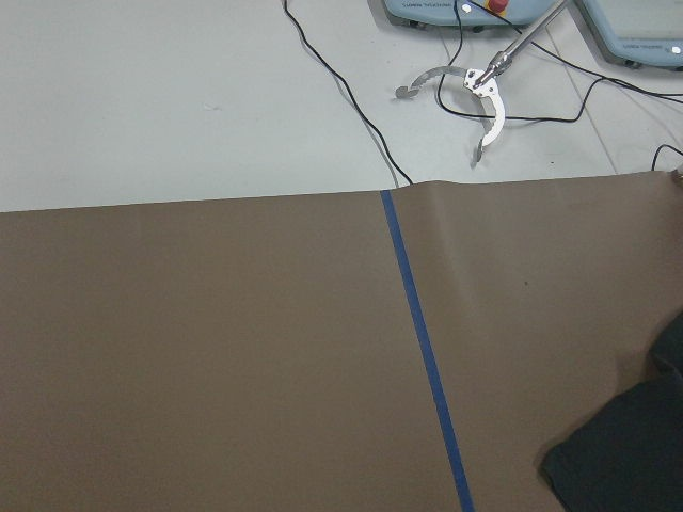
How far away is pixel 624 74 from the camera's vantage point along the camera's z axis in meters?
0.820

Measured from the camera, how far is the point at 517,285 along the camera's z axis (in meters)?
0.483

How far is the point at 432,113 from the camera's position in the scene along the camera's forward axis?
0.704m

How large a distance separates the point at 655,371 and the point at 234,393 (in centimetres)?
39.4

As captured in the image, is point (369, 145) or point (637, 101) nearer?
point (369, 145)

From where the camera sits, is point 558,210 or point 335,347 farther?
point 558,210

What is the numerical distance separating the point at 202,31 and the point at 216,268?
43.8 cm

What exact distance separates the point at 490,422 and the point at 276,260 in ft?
0.759

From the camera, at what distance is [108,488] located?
1.153 feet

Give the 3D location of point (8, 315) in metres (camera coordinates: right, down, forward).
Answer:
(-0.263, 0.044, 0.390)

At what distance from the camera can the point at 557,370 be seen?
0.453m

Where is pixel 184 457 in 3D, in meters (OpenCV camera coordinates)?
(-0.117, 0.147, 0.368)

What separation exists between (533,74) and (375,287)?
53.0 centimetres

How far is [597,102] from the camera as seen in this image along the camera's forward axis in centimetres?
77.8

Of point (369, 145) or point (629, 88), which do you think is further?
point (629, 88)

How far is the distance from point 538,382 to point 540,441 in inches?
1.98

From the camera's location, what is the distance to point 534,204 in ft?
1.735

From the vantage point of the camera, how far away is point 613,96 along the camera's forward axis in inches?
31.17

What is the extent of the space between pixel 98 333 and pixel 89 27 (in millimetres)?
493

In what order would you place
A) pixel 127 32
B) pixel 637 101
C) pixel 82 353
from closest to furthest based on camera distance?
pixel 82 353 → pixel 127 32 → pixel 637 101

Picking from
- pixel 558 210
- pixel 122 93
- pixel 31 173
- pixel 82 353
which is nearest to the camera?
pixel 82 353

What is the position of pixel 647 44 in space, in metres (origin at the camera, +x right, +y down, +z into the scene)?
(0.506, -0.357, 0.819)

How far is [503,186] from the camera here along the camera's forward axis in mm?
531
